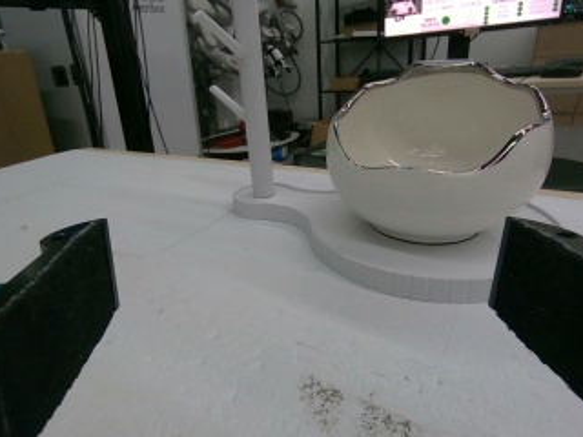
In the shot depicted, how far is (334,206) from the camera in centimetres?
32.5

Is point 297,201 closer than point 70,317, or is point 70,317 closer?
point 70,317

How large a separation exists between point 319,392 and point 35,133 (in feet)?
6.969

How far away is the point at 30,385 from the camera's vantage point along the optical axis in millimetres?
57

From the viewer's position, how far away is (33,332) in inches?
2.30

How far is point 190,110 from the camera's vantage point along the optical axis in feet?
8.732

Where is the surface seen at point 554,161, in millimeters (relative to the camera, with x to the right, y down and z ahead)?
(685, -150, 1086)

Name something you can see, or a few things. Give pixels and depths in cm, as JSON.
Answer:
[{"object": "white stand", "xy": [383, 254], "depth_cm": 24.6}, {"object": "upright post", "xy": [254, 101], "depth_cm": 32.4}, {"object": "white eggshell-shaped bowl", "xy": [438, 155], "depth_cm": 30.2}]

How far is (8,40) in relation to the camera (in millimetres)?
2093

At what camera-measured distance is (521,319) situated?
91 millimetres

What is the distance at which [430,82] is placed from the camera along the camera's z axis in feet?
0.932

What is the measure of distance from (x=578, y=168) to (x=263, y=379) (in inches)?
44.34

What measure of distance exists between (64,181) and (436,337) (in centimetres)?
48.4

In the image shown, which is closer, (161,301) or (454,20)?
(161,301)

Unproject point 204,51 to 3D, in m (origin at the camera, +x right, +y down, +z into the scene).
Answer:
(-0.606, -1.163, 2.712)

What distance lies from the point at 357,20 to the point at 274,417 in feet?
10.218

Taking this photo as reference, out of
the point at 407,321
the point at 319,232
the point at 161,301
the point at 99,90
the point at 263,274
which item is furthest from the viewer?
the point at 99,90

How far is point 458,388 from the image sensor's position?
166 mm
